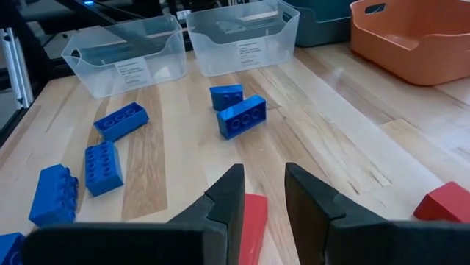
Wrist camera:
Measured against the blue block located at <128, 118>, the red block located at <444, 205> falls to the right in the image.
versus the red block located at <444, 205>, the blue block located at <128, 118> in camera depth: farther
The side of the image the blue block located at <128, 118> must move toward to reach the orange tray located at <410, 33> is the right.
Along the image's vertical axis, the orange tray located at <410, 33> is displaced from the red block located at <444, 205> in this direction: up.
